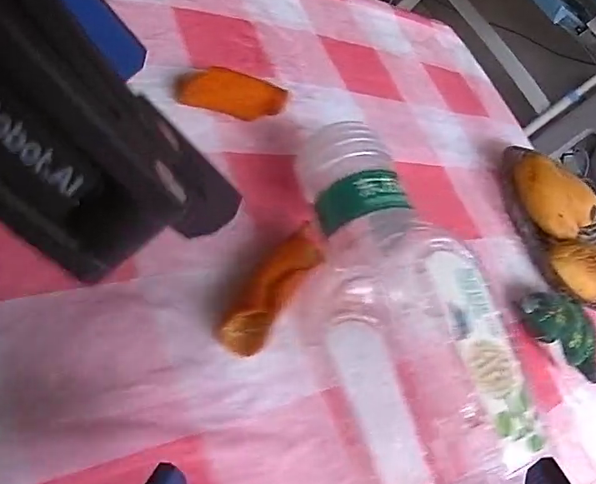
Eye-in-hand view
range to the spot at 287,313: 18 centimeters
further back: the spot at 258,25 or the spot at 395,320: the spot at 258,25
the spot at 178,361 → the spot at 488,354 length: 10 centimeters
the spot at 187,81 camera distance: 22 centimeters
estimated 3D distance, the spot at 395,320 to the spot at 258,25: 21 centimeters
